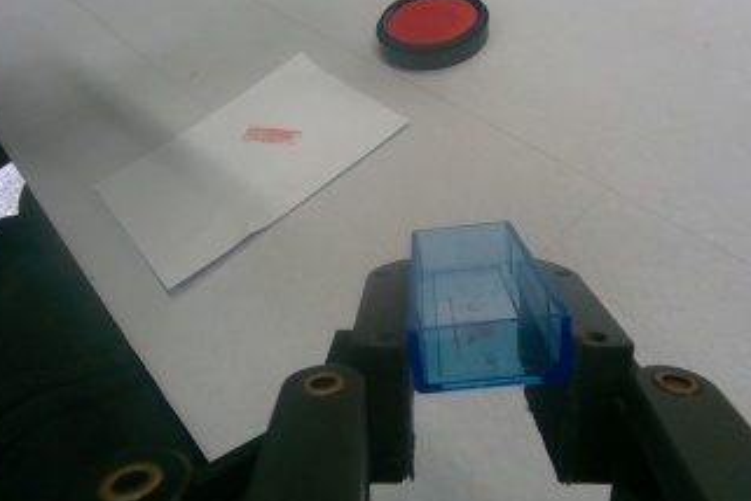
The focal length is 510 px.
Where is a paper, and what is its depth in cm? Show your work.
Location: (228, 176)
Edges: (132, 238), (358, 91)
Span in the image = √((358 - 132)² + (238 - 91)²) = 270 px
Real span ≈ 14.6 cm
Depth = focal length · real span / span in the image = 510 · 14.6 / 270 = 27.6 cm
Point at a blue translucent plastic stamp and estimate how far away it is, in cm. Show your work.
Location: (487, 338)
Edges: (410, 311), (559, 299)
Span in the image = √((559 - 410)² + (311 - 299)²) = 149 px
Real span ≈ 2.4 cm
Depth = focal length · real span / span in the image = 510 · 2.4 / 149 = 8.2 cm
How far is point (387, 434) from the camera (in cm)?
7.7
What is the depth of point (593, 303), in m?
0.086
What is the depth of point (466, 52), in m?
0.296
